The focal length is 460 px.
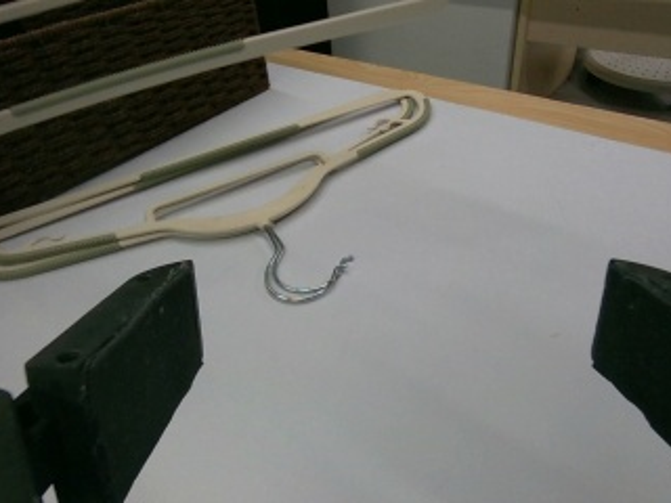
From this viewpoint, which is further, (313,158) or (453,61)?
(453,61)

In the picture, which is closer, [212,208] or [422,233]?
[422,233]

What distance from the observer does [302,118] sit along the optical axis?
1.557 feet

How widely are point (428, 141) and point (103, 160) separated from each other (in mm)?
299

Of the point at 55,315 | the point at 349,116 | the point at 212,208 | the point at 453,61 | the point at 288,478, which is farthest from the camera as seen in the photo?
the point at 453,61

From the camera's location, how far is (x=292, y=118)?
1.565 ft

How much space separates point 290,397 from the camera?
235 millimetres

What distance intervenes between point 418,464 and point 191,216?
0.838 ft

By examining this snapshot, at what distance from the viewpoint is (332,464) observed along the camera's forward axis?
0.206 meters

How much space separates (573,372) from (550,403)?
2.3cm

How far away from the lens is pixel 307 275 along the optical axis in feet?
0.984

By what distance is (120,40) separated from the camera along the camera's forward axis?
403 mm

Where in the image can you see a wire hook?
(326, 288)

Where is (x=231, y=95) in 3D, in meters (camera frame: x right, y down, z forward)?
(-0.113, -0.172, 0.505)

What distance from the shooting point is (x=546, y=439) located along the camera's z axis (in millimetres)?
201

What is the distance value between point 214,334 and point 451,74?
1498 millimetres

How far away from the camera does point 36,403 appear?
0.203ft

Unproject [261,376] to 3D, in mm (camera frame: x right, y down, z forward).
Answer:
(-40, 67, 247)
